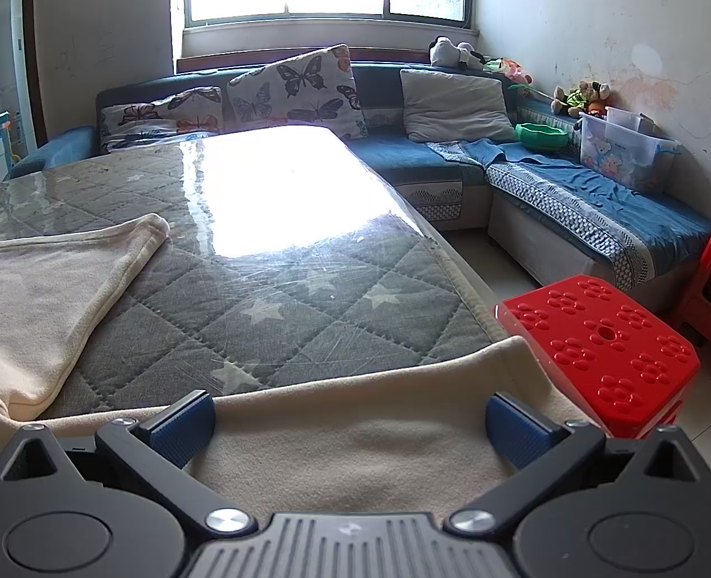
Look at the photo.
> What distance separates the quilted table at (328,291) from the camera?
Maybe 9.0 in.
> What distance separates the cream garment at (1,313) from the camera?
Maybe 7.6 in.
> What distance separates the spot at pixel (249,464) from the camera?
Maybe 5.2 in.
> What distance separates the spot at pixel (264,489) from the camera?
Maybe 4.8 in.
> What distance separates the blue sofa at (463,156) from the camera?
Maybe 65.4 in.
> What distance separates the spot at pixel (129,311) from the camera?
Maybe 8.2 in.
